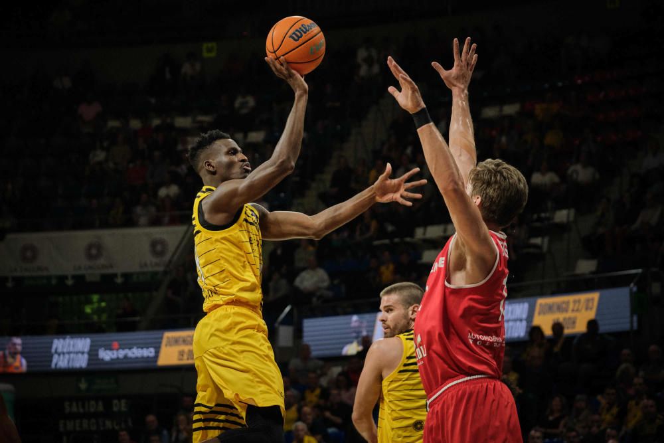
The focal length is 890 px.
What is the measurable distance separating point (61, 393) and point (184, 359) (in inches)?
111

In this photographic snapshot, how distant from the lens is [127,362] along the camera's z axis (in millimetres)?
16625

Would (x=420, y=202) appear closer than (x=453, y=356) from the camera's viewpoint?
No

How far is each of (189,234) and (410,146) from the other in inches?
196

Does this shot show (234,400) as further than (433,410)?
Yes

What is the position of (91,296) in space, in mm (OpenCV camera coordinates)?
(-5066, 1583, 18688)

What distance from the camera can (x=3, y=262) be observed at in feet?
63.0

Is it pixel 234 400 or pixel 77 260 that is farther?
pixel 77 260

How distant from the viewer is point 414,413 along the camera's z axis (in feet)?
19.2

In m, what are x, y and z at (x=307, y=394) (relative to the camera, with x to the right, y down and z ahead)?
(-0.36, 2.54, 12.96)

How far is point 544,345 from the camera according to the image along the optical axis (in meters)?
11.7

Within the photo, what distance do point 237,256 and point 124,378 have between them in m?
12.3

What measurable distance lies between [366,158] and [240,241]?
594 inches

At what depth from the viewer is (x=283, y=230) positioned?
5816 mm

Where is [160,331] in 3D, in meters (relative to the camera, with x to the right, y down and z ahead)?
(-3.18, 2.04, 16.39)

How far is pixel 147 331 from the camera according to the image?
54.1 feet

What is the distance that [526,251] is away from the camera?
15117 mm

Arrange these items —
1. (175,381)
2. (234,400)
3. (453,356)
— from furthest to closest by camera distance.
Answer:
1. (175,381)
2. (234,400)
3. (453,356)

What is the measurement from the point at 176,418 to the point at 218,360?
9084 mm

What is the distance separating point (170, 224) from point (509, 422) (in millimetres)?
15534

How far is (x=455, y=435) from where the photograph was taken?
3979 mm

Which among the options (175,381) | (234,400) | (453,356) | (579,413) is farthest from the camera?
(175,381)

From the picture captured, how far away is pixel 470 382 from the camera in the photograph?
405cm
